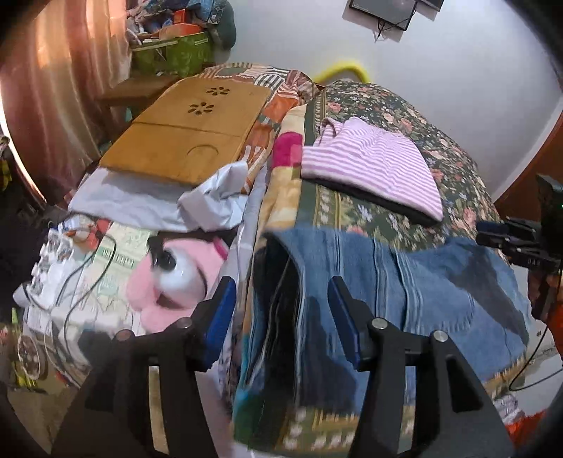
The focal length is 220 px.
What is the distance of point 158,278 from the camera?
0.254m

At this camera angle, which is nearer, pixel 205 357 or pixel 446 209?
pixel 205 357

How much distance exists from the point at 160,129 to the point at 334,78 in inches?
53.01

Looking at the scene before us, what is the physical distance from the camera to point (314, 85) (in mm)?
832

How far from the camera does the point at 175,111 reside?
0.482m

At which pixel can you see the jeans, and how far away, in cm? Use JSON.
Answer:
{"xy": [405, 282], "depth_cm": 19.8}

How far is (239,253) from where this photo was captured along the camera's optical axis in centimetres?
30.4

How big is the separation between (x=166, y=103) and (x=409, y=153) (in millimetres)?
682

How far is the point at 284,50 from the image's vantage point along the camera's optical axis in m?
1.144

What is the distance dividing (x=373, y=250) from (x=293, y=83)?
0.910 metres

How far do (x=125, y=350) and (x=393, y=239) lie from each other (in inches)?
12.80

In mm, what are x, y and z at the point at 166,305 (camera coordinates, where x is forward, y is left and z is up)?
(327, 205, -138)

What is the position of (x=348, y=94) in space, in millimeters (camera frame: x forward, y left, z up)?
(644, -237, 478)

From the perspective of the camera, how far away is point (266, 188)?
408mm

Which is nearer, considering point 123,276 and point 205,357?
point 205,357

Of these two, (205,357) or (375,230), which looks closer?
(205,357)

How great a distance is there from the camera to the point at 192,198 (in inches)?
13.52

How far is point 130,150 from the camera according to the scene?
38.4 centimetres
